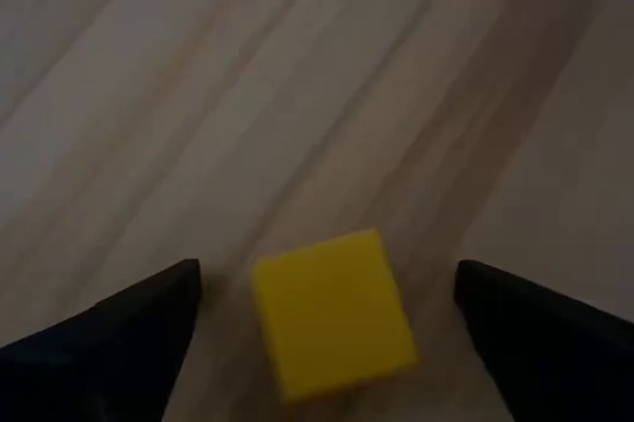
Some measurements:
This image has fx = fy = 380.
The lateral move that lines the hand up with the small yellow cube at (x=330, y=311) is 0.3 cm left.
